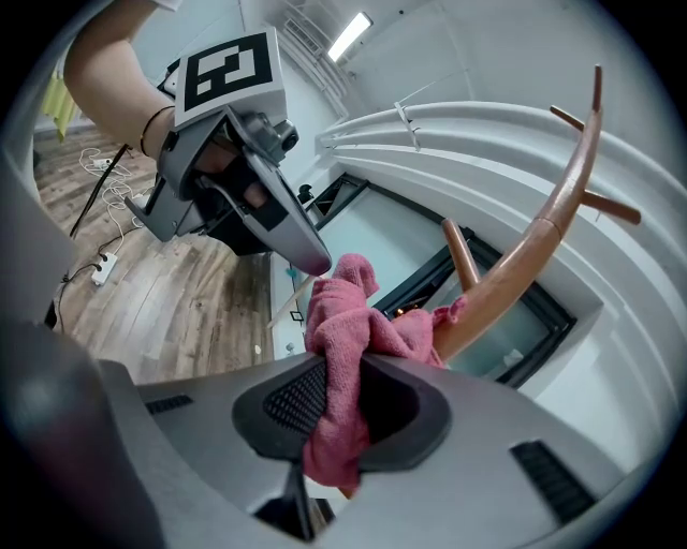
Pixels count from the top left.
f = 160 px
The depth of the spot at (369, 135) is 1.4 m.
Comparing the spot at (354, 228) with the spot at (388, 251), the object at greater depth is the spot at (354, 228).
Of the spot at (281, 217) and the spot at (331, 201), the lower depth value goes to the spot at (281, 217).
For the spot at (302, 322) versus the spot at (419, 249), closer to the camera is the spot at (419, 249).
